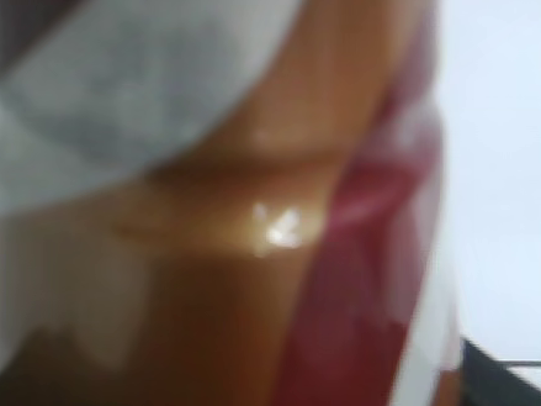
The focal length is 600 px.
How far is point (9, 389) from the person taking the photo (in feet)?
0.26

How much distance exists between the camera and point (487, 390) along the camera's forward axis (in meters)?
0.08

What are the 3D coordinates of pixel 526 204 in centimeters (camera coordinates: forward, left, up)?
(44.4, -18.0, -0.1)

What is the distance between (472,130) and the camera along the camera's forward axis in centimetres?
44.9

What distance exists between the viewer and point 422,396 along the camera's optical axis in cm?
8.8

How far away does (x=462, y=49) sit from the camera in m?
0.45

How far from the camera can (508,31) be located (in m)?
0.44

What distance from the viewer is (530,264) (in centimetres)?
44.7

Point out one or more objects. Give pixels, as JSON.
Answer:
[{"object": "bottle", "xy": [223, 236]}]

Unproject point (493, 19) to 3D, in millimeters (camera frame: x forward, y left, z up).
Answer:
(437, -155, 128)

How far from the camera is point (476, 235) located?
453mm
